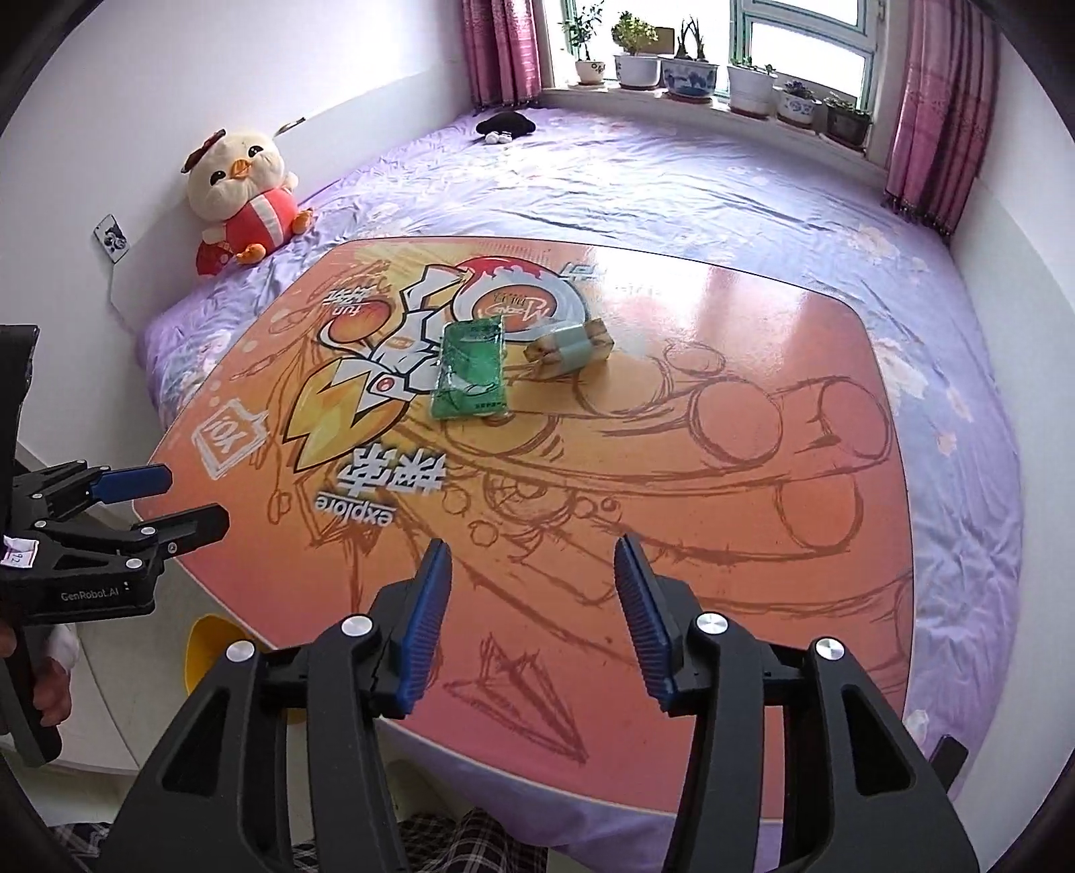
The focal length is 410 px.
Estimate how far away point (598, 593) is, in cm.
17.6
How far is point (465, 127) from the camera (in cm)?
138.5
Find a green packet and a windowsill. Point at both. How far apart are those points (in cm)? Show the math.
Green packet: at (471, 346), depth ≈ 26.5 cm
Windowsill: at (598, 98), depth ≈ 131.2 cm
Gap across the image ≈ 146.0 cm
Depth gap = 131.2 - 26.5 = 104.7 cm
Straight-line distance = √(gap across the image² + depth gap²) = √(146.0² + 104.7²) = 179.7 cm
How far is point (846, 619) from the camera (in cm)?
14.8
